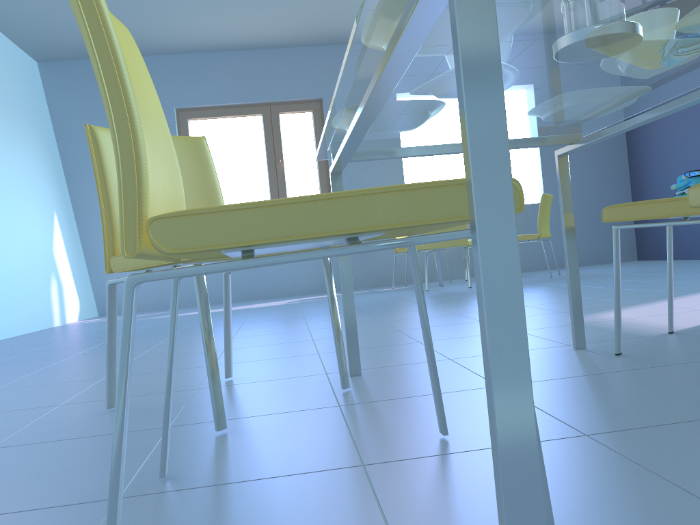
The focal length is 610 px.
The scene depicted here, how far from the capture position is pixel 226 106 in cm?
612

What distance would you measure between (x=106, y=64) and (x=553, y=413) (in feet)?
2.95

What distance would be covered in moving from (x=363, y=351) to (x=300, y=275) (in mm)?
4142

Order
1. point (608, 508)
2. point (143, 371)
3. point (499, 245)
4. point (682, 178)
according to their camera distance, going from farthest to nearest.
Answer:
point (143, 371)
point (682, 178)
point (608, 508)
point (499, 245)

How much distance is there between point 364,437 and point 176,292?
0.41m

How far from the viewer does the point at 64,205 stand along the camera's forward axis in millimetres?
5673

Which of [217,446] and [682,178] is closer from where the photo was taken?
[217,446]

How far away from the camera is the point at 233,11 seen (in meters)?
5.13

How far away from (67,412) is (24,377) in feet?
2.72

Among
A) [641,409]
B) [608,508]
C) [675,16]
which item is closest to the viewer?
[608,508]

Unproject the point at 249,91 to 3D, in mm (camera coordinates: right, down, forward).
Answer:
(-1003, -1708, 6072)

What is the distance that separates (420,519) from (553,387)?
67 cm

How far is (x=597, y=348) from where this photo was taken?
5.44ft

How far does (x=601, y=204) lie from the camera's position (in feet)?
21.2

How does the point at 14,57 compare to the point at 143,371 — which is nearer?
the point at 143,371

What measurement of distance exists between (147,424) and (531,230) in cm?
565

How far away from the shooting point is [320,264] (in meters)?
6.14

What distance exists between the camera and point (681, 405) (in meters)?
1.06

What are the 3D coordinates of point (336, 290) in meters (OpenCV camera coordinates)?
(-0.14, 0.28, 6.16)

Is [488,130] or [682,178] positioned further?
[682,178]

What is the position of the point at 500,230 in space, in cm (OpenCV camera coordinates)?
(11, -2, 46)

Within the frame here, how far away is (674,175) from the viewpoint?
5.78m

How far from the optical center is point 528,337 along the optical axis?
1976 millimetres
